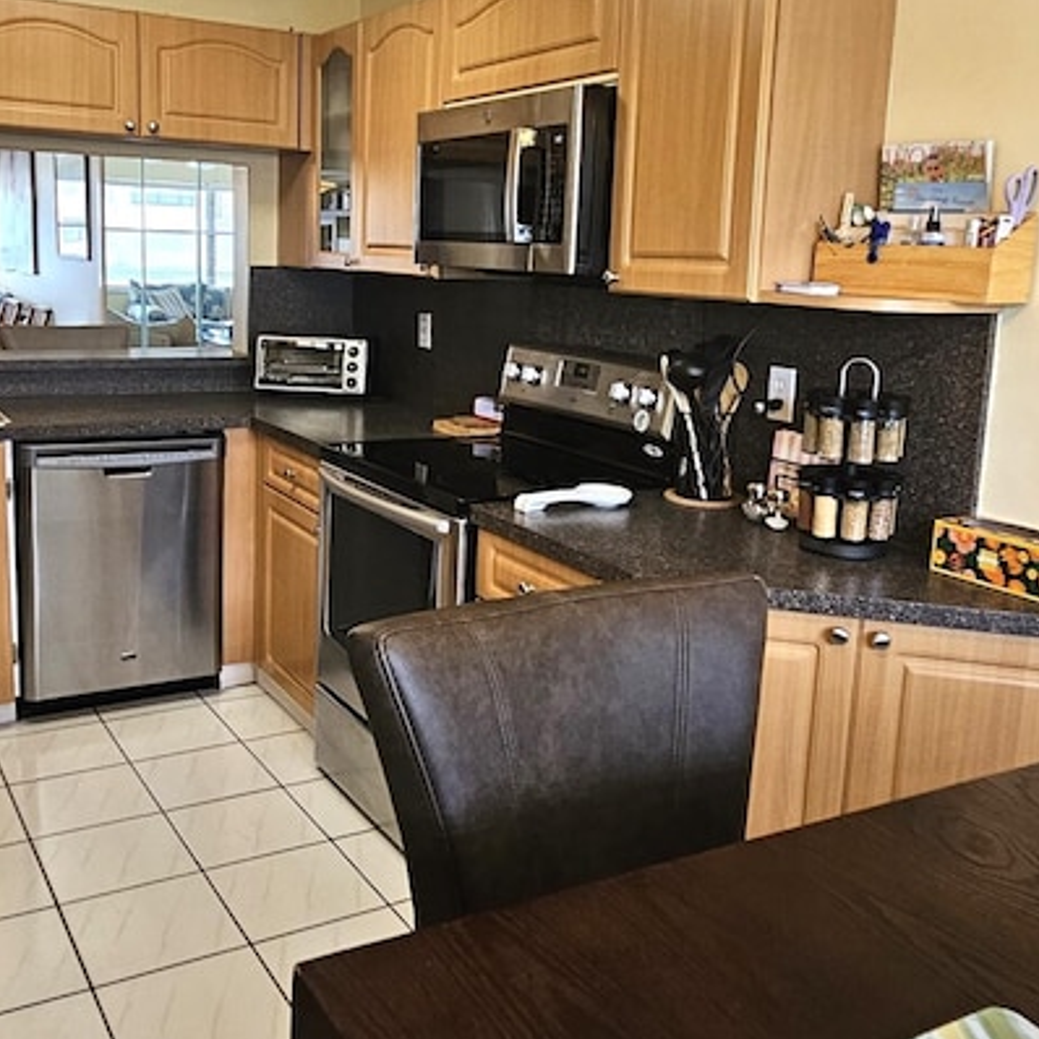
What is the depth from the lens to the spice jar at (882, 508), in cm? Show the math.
Edges: (888, 473), (879, 544)
True size across the view: about 13.5 cm
Size in pixels = sqrt((888 - 879)^2 + (544 - 473)^2) = 72 px
Focal length: about 1140 px
Depth = focal length * true size / size in pixels = 1140 * 13.5 / 72 = 213.8 cm
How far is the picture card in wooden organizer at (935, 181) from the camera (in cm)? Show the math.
Edges: (878, 176), (993, 176)
True size across the view: about 21.6 cm
Size in pixels = 993 - 878 = 115 px
Depth = focal length * true size / size in pixels = 1140 * 21.6 / 115 = 214.1 cm
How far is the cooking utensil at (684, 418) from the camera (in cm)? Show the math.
Edges: (682, 351), (695, 503)
True size across the view: about 34.2 cm
Size in pixels = sqrt((695 - 682)^2 + (503 - 351)^2) = 153 px
Depth = focal length * true size / size in pixels = 1140 * 34.2 / 153 = 254.8 cm
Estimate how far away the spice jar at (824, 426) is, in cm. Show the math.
Edges: (826, 397), (823, 464)
True size across the view: about 13.2 cm
Size in pixels = sqrt((826 - 823)^2 + (464 - 397)^2) = 67 px
Depth = focal length * true size / size in pixels = 1140 * 13.2 / 67 = 224.6 cm
